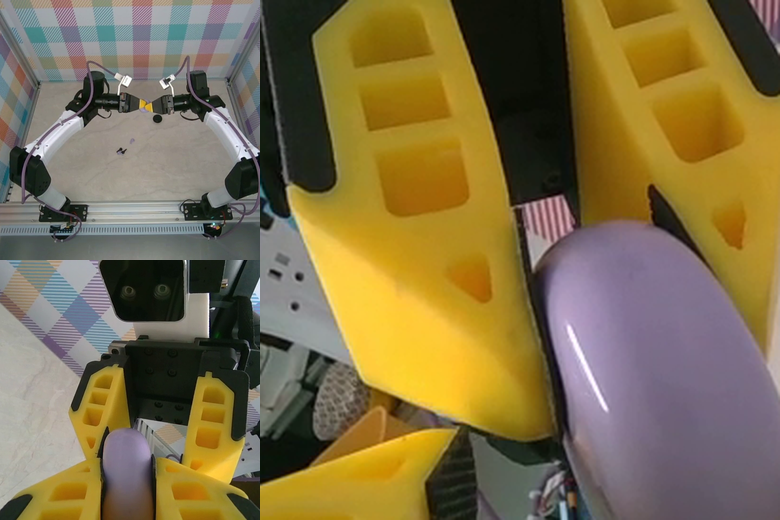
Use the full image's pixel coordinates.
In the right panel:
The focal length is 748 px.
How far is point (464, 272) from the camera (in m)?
0.085
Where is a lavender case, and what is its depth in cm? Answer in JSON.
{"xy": [670, 429], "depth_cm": 7.1}
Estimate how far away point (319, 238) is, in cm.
8.7
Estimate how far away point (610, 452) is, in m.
0.073
